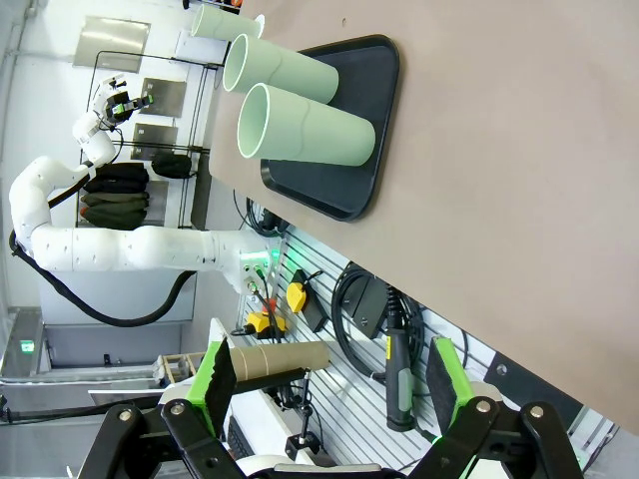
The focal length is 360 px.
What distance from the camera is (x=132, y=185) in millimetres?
3569

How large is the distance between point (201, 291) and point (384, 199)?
13.343 feet

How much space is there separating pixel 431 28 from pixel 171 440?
0.461m

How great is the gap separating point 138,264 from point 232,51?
55.9cm

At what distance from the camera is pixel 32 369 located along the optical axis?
286.4cm

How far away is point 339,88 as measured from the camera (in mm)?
516

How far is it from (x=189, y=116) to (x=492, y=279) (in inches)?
167.74

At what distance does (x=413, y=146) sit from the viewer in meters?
0.402

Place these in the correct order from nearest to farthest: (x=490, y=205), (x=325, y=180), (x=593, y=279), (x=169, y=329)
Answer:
1. (x=593, y=279)
2. (x=490, y=205)
3. (x=325, y=180)
4. (x=169, y=329)

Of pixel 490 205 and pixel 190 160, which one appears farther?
pixel 190 160

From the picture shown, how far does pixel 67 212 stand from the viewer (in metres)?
3.564

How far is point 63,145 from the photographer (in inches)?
129.57

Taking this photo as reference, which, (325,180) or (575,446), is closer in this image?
(575,446)

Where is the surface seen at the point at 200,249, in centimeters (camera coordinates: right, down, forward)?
(-30.8, 0.2, 89.3)

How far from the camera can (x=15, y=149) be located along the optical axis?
2.990 metres

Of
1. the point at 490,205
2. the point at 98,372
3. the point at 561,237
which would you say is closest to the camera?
the point at 561,237

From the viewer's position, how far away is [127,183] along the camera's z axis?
11.558ft

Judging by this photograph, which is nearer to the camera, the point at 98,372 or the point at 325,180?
the point at 325,180

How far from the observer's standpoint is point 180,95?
374.2 centimetres

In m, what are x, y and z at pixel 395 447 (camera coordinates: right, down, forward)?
(0.143, 0.376, 0.605)

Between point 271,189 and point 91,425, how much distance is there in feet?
10.559

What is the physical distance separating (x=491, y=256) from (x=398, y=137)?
0.188 metres

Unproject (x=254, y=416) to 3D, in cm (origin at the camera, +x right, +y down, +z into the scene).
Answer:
(-19.6, 49.4, 98.0)
